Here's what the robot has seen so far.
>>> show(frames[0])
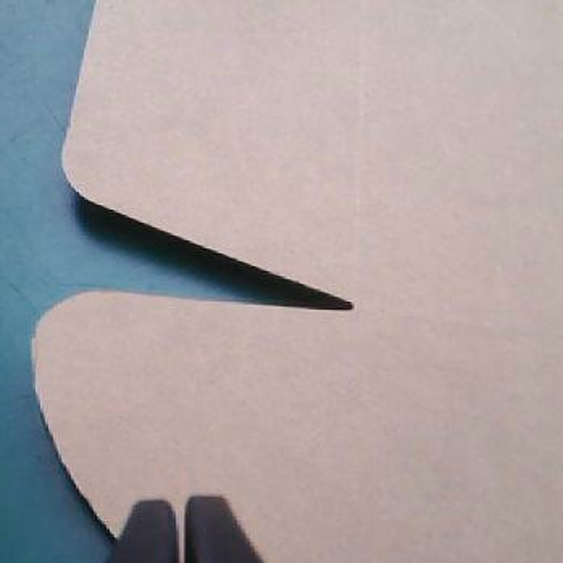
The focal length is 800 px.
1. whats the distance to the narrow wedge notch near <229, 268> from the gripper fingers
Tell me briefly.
Something like 0.147 meters.
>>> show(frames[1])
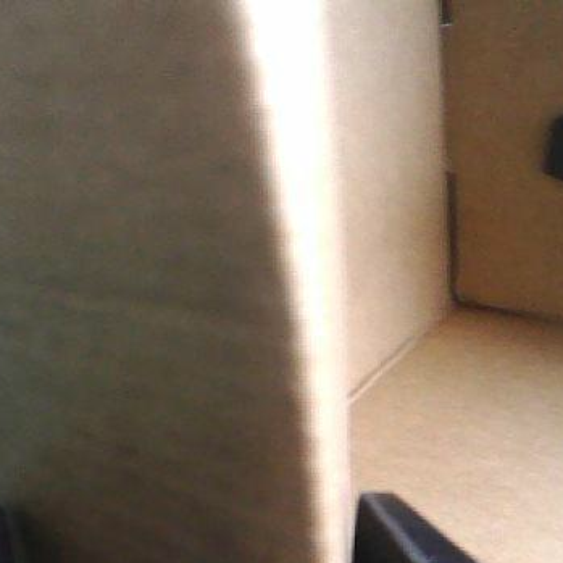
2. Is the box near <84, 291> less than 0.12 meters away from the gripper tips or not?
yes
